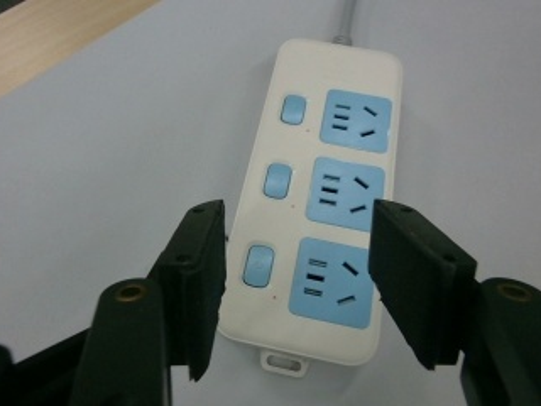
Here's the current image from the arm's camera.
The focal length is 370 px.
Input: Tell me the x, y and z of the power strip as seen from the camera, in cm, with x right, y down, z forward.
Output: (2.6, -0.1, 17.2)
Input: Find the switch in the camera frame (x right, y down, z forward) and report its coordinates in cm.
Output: (-0.5, 2.7, 16.2)
